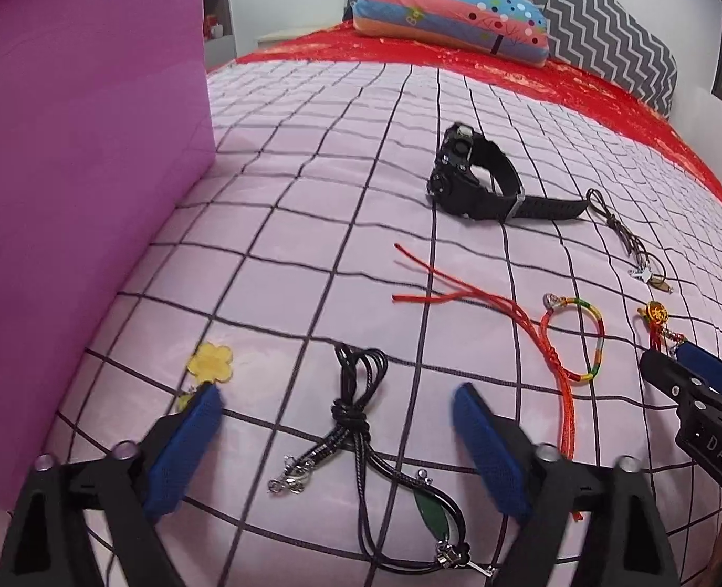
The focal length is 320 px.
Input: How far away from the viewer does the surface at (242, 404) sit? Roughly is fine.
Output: About 114 mm.
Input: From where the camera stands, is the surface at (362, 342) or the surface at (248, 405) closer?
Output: Going with the surface at (248, 405).
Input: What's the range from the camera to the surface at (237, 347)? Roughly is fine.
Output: The camera is 129 mm from the surface at (237, 347).
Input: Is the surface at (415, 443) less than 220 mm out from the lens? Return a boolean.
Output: true
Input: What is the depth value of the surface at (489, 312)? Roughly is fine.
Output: Its depth is about 149 mm.
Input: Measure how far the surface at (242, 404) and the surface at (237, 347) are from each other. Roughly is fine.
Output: 26 mm or so.
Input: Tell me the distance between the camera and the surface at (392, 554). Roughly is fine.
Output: It's 84 mm away.
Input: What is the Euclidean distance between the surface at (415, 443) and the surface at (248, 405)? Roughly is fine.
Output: The distance is about 65 mm.
